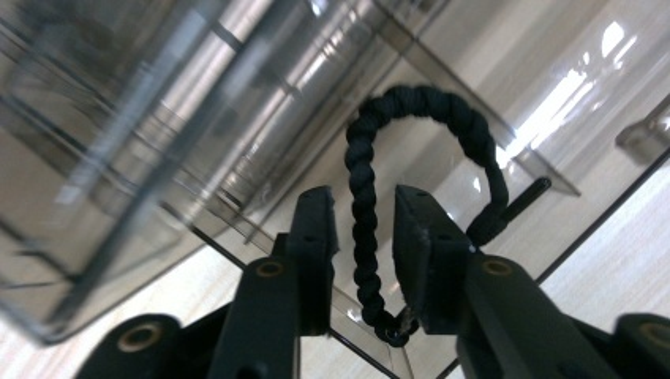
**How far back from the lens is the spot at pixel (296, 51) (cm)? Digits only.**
13.9

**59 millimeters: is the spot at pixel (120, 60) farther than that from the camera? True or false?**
True.

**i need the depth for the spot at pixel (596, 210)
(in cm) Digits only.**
14.4

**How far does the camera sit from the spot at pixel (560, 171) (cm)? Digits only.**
14.2

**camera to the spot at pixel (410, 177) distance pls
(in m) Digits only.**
0.144

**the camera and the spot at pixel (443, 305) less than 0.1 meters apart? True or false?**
True.

